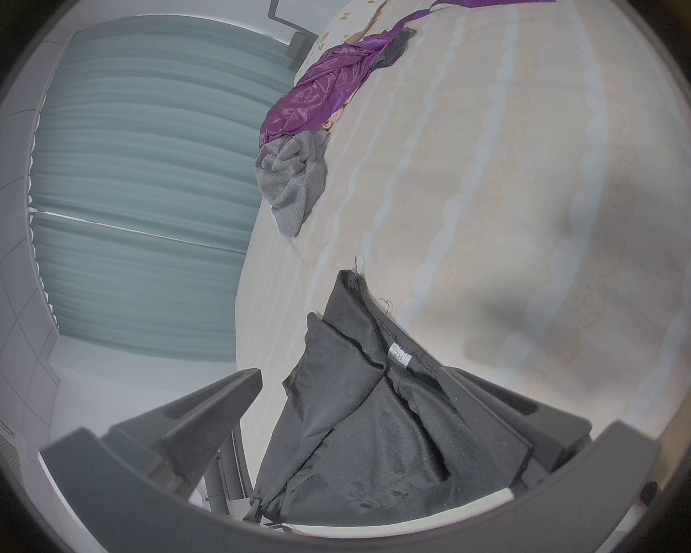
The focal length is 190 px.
Input: Which one's further back, the spot at pixel (381, 332) or the spot at pixel (256, 316)?
a) the spot at pixel (256, 316)
b) the spot at pixel (381, 332)
Output: a)
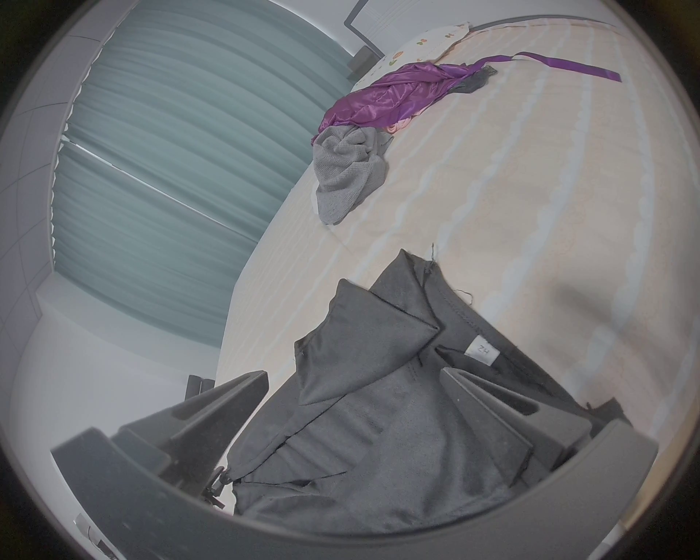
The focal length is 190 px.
Input: Which one's further back, the spot at pixel (503, 401) or the spot at pixel (287, 337)?
a) the spot at pixel (287, 337)
b) the spot at pixel (503, 401)
Output: a)
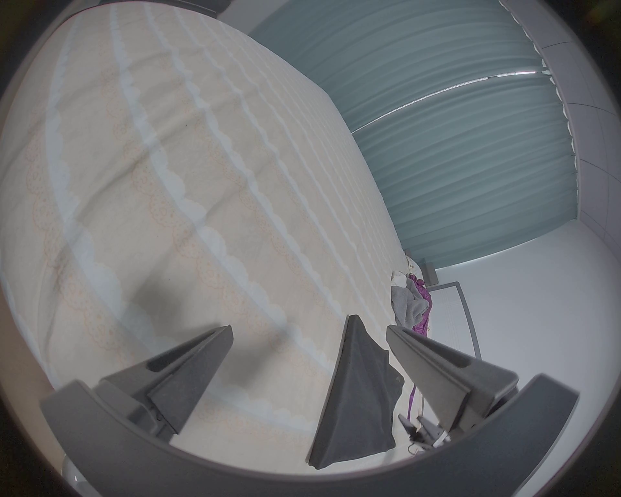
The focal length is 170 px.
Input: Which one's further back, the spot at pixel (345, 257) or the spot at pixel (258, 226)?
a) the spot at pixel (258, 226)
b) the spot at pixel (345, 257)
Output: b)
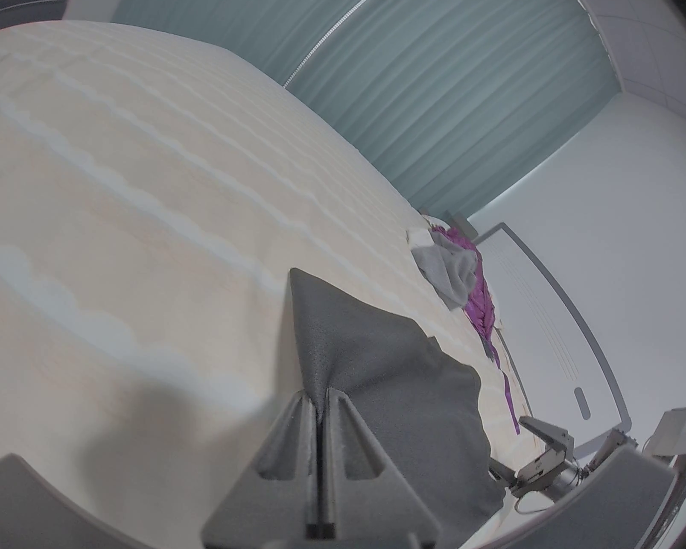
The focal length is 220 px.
Input: Which one's further back, the spot at pixel (434, 206) or the spot at pixel (500, 319)?
a) the spot at pixel (500, 319)
b) the spot at pixel (434, 206)
Output: b)
